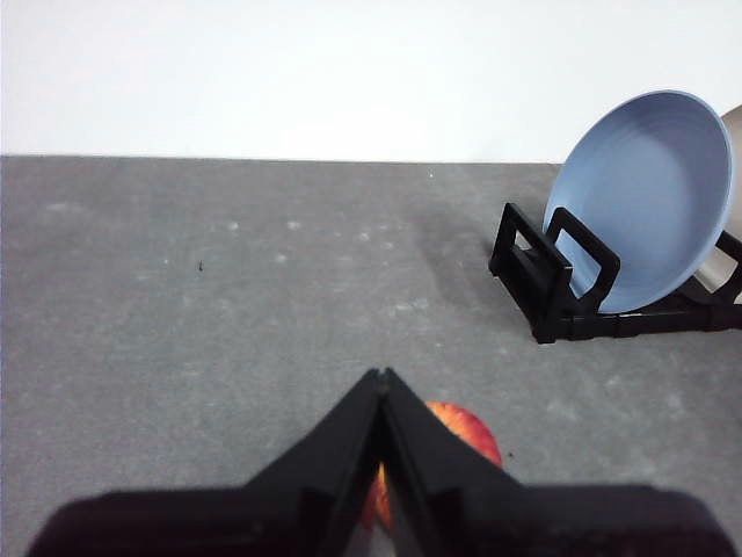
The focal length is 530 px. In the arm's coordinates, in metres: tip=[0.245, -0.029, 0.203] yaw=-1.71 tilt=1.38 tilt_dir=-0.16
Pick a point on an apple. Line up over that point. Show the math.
Apple: at (457, 418)
Spot straight below the gripper: below the picture
Gap right in the picture ~ 0.052 m
Gap up in the picture ~ 0.108 m
Picture right, in the arm's axes = (cos(yaw), sin(yaw)) = (cos(-1.71), sin(-1.71)) = (-0.139, -0.990)
Picture up, in the arm's axes = (-sin(yaw), cos(yaw)) = (0.990, -0.139)
Move = gap right * picture right + gap up * picture up = 0.052 * (-0.139, -0.990) + 0.108 * (0.990, -0.139) = (0.100, -0.066) m
Goal = tip + move = (0.245, -0.029) + (0.100, -0.066) = (0.345, -0.095) m
Distance to move = sqrt(0.100**2 + (-0.066)**2) = 0.120 m
Lined up before the move (within 0.02 m)? 0.120 >= 0.02, so no
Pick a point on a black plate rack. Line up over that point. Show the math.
Black plate rack: at (535, 273)
Spot straight below the gripper: below the picture
Gap right in the picture ~ 0.155 m
Gap up in the picture ~ 0.319 m
Picture right, in the arm's axes = (cos(yaw), sin(yaw)) = (cos(-1.71), sin(-1.71)) = (-0.139, -0.990)
Picture up, in the arm's axes = (-sin(yaw), cos(yaw)) = (0.990, -0.139)
Move = gap right * picture right + gap up * picture up = 0.155 * (-0.139, -0.990) + 0.319 * (0.990, -0.139) = (0.294, -0.198) m
Goal = tip + move = (0.245, -0.029) + (0.294, -0.198) = (0.539, -0.227) m
Distance to move = sqrt(0.294**2 + (-0.198)**2) = 0.354 m
Lined up before the move (within 0.02 m)? 0.354 >= 0.02, so no
